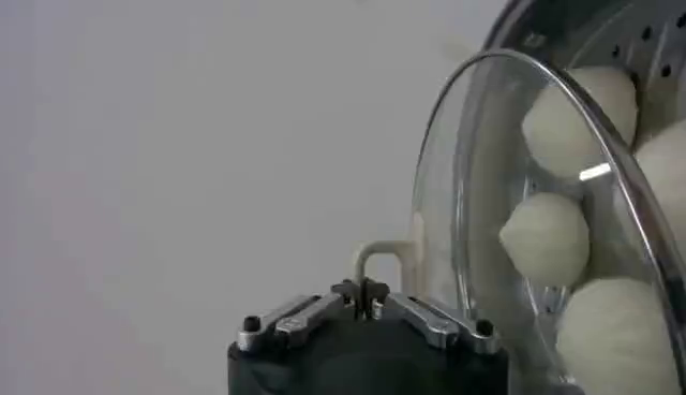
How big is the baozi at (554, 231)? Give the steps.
Physical size ≈ 6.8 cm
Opposite edges: (524, 277), (574, 202)
Size in the image = sqrt((574 - 524)^2 + (277 - 202)^2) = 90 px
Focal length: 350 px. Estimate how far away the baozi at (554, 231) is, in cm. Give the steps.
Distance = focal length * physical size / size in the image = 350 * 6.8 / 90 = 26.4 cm
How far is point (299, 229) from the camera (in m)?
0.52
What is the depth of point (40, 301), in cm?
48.9
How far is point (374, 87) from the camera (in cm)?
56.5
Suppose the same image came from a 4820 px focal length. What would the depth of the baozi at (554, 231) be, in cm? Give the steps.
Distance = focal length * physical size / size in the image = 4820 * 6.8 / 90 = 364.2 cm
